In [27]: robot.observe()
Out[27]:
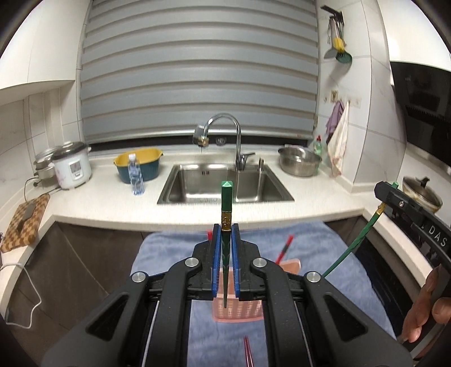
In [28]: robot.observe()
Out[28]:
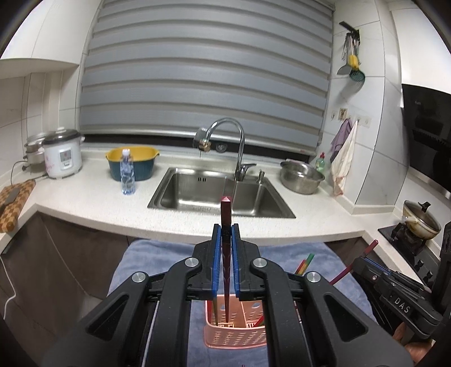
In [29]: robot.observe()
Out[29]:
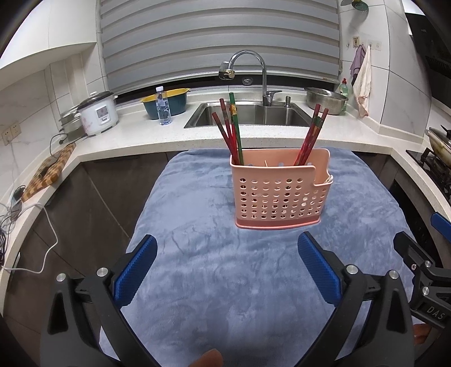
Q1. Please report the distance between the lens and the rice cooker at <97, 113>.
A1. 71.2 centimetres, roughly.

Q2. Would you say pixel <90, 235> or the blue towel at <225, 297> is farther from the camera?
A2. Pixel <90, 235> is the farther one.

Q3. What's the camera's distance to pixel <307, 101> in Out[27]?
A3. 100.5 centimetres from the camera.

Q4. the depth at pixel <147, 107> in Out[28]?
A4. It's roughly 87.7 centimetres from the lens.

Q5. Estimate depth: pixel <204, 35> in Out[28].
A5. 73.2 centimetres from the camera.

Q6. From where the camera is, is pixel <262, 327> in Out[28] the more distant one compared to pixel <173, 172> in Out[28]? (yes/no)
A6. No.

